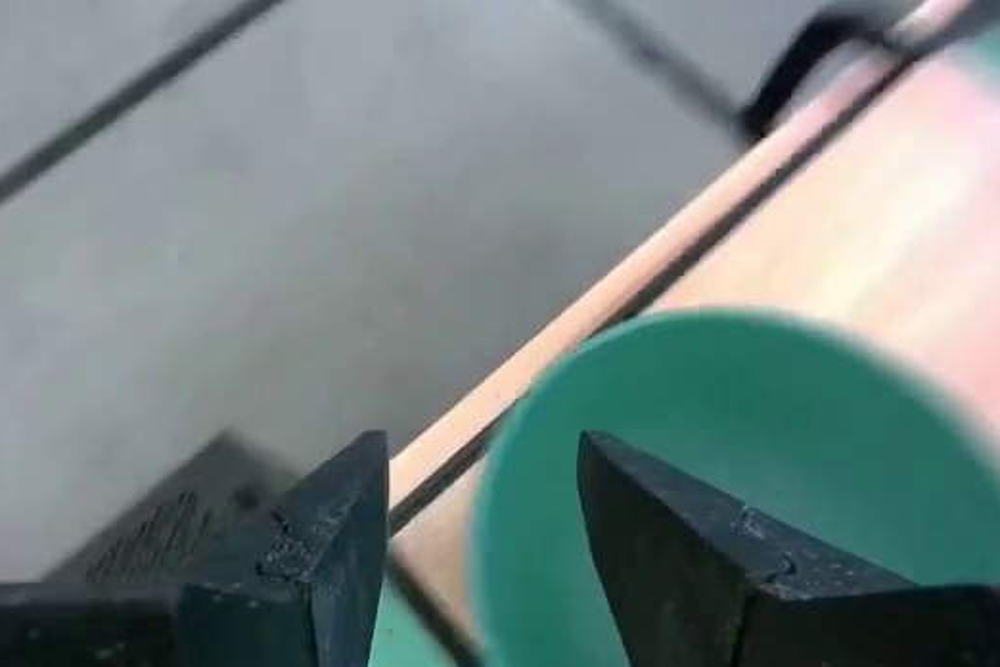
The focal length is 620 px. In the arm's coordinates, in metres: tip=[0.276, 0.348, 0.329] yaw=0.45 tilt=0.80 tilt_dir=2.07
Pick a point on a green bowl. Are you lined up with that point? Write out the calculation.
Green bowl: pixel (744, 393)
Going straight down, the gripper lands at: (478, 542)
Error right in the picture ≈ 0.093 m
Error up in the picture ≈ 0.048 m
Picture right, in the arm's axes = (cos(yaw), sin(yaw)) = (cos(0.45), sin(0.45)) = (0.900, 0.435)
Picture up, in the arm's axes = (-sin(yaw), cos(yaw)) = (-0.435, 0.900)
Move = error right × picture right + error up × picture up = 0.093 × (0.900, 0.435) + 0.048 × (-0.435, 0.900) = (0.063, 0.084) m
New position = tip + move = (0.276, 0.348) + (0.063, 0.084) = (0.339, 0.432) m
Distance to move = √(0.063² + 0.084²) = 0.105 m
Lined up (within 0.02 m)? 0.105 ≥ 0.02, so no
